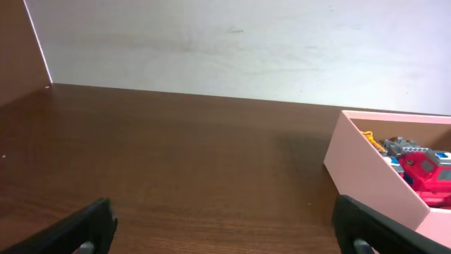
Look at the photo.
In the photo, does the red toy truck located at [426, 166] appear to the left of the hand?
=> no
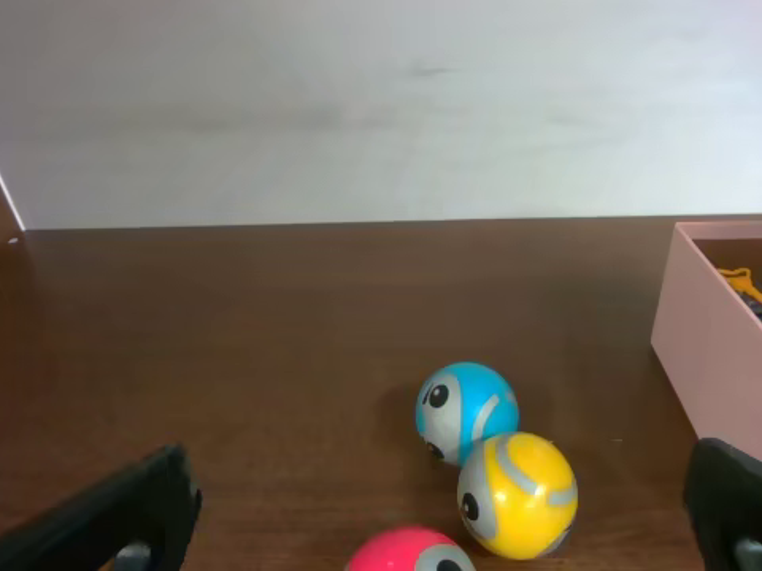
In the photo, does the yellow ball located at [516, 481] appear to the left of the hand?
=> no
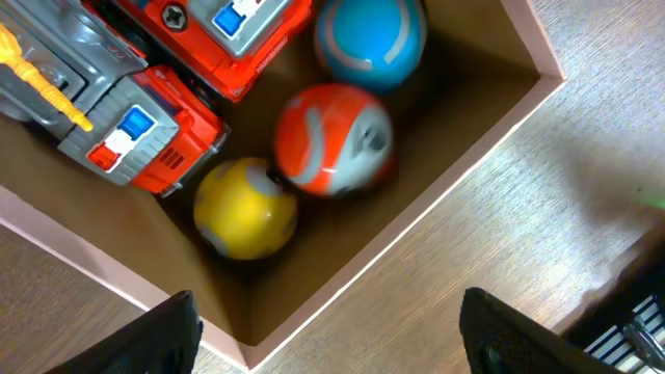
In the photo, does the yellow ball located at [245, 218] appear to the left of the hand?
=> yes
